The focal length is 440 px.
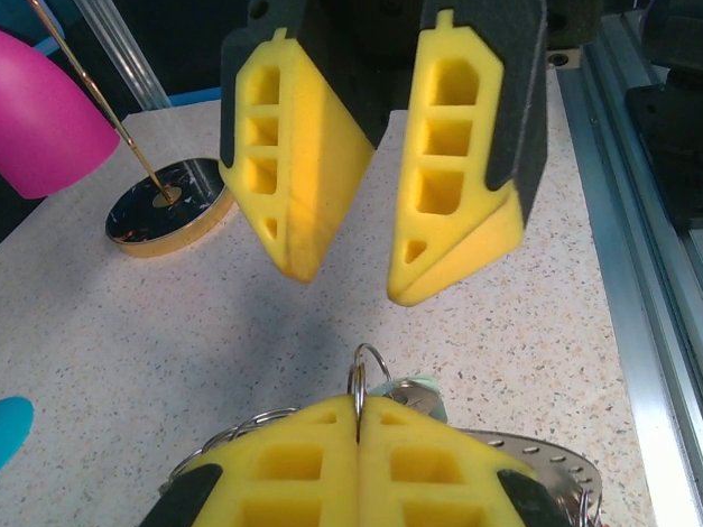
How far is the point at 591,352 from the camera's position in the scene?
276mm

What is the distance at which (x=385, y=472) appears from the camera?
0.06 meters

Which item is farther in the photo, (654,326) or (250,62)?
(654,326)

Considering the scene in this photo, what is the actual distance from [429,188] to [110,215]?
50.9 cm

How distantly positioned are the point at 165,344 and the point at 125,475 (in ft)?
0.35

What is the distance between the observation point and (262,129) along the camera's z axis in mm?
122

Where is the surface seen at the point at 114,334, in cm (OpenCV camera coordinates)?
(-21.9, 6.6, 40.2)

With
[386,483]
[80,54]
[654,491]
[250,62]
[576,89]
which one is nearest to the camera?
[386,483]

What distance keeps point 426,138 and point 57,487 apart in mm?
362

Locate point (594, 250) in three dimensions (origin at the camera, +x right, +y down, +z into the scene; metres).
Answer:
(0.184, -0.010, 0.328)

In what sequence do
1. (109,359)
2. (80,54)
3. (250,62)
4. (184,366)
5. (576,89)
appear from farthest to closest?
(80,54) > (576,89) > (109,359) > (184,366) > (250,62)

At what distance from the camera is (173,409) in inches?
12.95

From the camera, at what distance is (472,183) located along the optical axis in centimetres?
9.2

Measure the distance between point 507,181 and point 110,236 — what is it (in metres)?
0.49

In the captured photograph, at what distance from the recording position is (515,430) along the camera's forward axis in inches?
10.14

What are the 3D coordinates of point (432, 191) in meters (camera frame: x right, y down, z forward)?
(0.019, -0.017, 0.104)

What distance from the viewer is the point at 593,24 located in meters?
0.11

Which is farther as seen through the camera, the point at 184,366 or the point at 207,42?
the point at 207,42

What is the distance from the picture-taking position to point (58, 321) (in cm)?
43.6

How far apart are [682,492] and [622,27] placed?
55.8cm

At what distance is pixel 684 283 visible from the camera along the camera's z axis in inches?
11.49

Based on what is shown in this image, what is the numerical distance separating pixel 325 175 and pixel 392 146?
384 mm

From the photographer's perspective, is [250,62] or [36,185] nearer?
[250,62]
